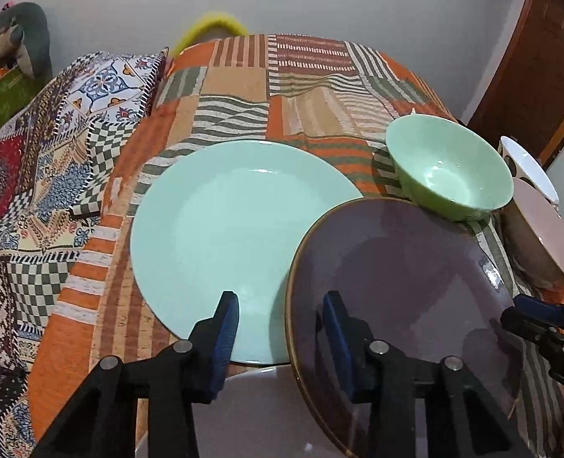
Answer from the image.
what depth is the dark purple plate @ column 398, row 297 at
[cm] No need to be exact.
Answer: 14 cm
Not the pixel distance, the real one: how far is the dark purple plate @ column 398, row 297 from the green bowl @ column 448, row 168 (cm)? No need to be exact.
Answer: 19 cm
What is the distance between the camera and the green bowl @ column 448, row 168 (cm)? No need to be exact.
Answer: 24 cm
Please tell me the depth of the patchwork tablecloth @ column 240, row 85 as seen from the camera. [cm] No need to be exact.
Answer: 41 cm
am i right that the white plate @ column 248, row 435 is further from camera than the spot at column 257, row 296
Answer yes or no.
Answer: no
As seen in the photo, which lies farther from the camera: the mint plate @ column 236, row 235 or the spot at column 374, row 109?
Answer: the spot at column 374, row 109
